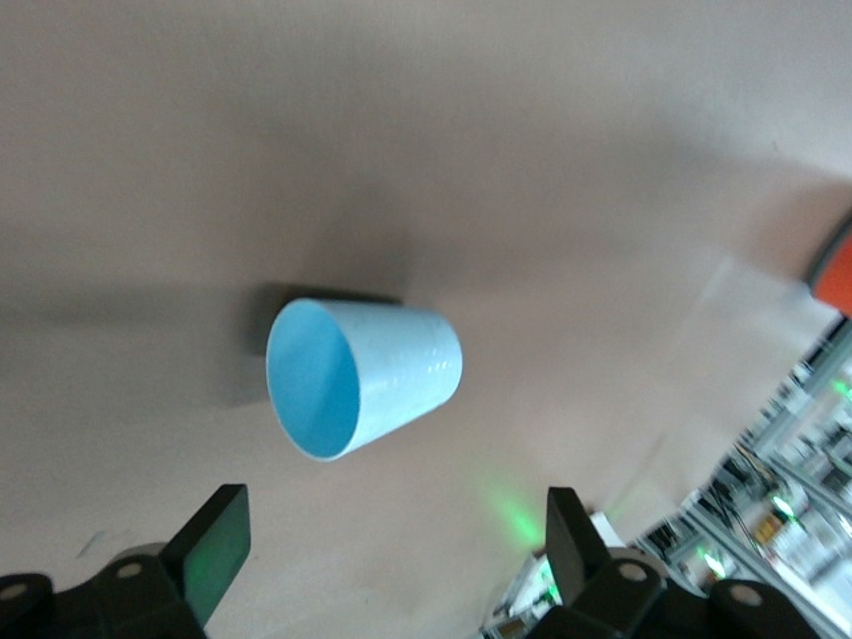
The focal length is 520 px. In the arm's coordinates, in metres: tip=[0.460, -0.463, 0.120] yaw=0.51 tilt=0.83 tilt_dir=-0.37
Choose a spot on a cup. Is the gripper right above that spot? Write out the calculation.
Cup: pixel (362, 376)
Where the gripper would land: (250, 316)
Error right in the picture ≈ 0.026 m
Error up in the picture ≈ -0.005 m
Picture right, in the arm's axes = (cos(yaw), sin(yaw)) = (cos(0.51), sin(0.51)) = (0.873, 0.488)
Picture up, in the arm's axes = (-sin(yaw), cos(yaw)) = (-0.488, 0.873)
Move = error right · picture right + error up · picture up = 0.026 · (0.873, 0.488) + (-0.005) · (-0.488, 0.873) = (0.025, 0.008) m
New position = tip + move = (0.460, -0.463) + (0.025, 0.008) = (0.485, -0.455) m
Length of the move = √(0.025² + 0.008²) = 0.026 m
Lined up (within 0.02 m)? 0.026 ≥ 0.02, so no
